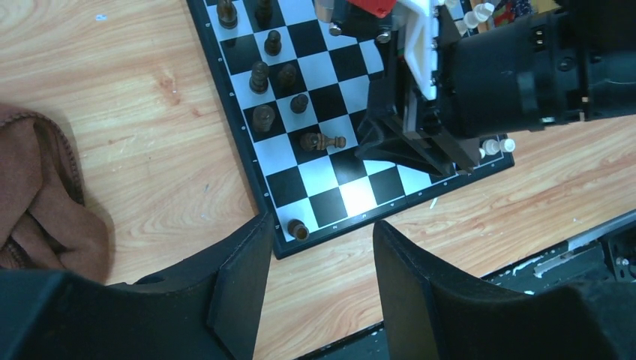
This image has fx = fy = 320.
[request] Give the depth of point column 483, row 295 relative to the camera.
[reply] Approx. 0.060 m
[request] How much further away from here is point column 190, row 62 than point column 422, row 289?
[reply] Approx. 0.224 m
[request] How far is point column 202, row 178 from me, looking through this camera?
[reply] Approx. 0.300 m
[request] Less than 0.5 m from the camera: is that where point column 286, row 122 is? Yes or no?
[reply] Yes
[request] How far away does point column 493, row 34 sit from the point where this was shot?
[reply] Approx. 0.160 m
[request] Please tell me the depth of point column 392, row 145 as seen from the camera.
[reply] Approx. 0.235 m
